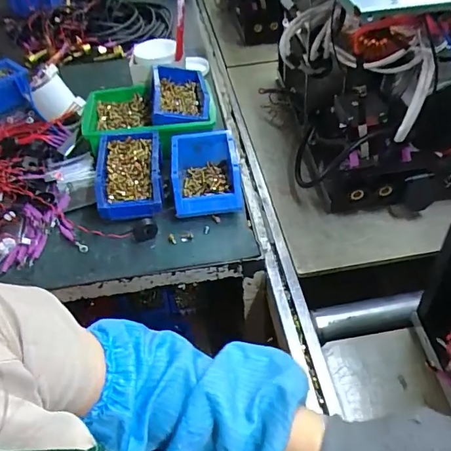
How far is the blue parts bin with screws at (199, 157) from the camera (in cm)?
72.0
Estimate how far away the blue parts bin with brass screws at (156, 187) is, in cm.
72.7
